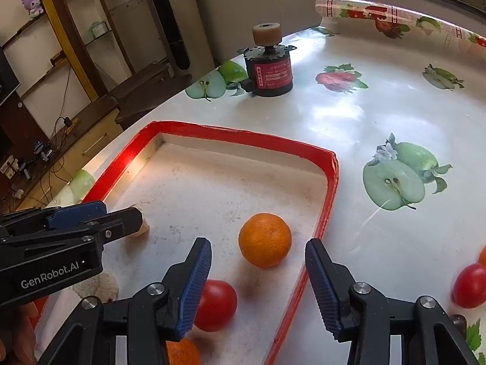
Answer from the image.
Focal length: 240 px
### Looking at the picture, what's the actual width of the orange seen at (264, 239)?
34 mm

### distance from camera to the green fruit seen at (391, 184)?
180 mm

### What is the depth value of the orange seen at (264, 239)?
140 mm

